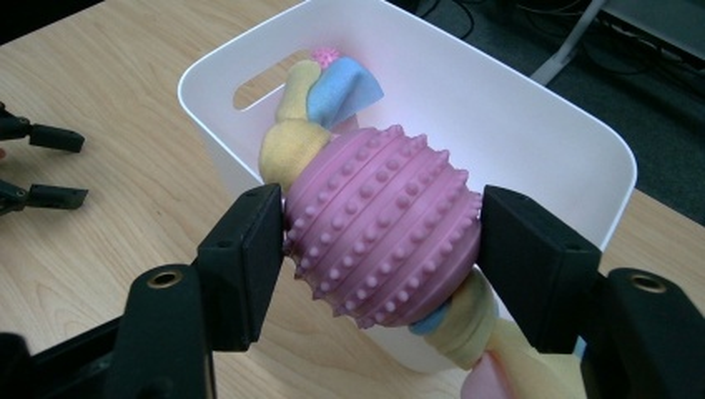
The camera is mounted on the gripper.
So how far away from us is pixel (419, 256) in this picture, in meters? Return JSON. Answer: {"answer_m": 0.088}
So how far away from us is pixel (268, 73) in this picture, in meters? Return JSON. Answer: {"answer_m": 0.447}
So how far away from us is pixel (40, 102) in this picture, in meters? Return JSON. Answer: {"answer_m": 0.403}
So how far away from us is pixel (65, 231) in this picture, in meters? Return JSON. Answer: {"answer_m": 0.327}
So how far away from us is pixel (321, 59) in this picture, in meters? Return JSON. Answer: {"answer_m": 0.317}
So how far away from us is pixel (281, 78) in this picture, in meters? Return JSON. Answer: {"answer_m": 0.444}
